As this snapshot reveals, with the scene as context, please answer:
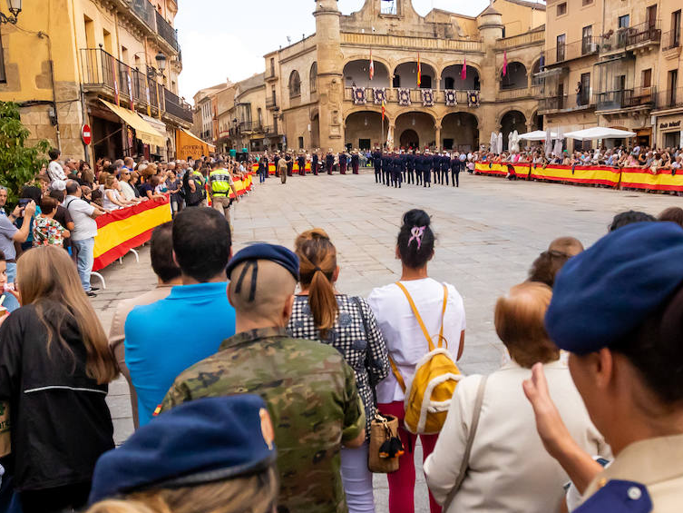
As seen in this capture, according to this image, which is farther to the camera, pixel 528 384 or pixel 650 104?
pixel 650 104

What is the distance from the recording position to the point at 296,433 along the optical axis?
199 centimetres

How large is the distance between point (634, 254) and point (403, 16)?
2260 inches

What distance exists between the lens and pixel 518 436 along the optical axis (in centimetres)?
195

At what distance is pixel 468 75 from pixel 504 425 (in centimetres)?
5651

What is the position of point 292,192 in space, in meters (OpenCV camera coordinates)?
(-1.88, -2.47, 27.58)

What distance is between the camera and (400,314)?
123 inches

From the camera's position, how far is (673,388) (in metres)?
1.01

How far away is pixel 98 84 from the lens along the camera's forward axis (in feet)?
63.4

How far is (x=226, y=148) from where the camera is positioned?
241 feet

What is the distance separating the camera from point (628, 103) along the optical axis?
119 feet

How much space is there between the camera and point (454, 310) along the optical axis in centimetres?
320

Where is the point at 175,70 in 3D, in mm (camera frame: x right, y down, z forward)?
(-8403, -9458, 36606)

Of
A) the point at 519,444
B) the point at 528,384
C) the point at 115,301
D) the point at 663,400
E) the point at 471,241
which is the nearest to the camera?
the point at 663,400

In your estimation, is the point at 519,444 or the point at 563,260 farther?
the point at 563,260

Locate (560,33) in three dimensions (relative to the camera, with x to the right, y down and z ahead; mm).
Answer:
(14023, -14205, 43864)

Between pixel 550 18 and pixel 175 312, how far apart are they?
47278 mm

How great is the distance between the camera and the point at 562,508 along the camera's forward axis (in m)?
1.94

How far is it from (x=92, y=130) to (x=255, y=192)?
9507mm

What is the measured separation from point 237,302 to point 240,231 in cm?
1338

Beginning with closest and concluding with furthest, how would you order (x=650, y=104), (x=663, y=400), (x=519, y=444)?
(x=663, y=400) → (x=519, y=444) → (x=650, y=104)

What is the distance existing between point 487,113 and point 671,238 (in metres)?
54.4

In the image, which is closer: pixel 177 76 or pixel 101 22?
pixel 101 22
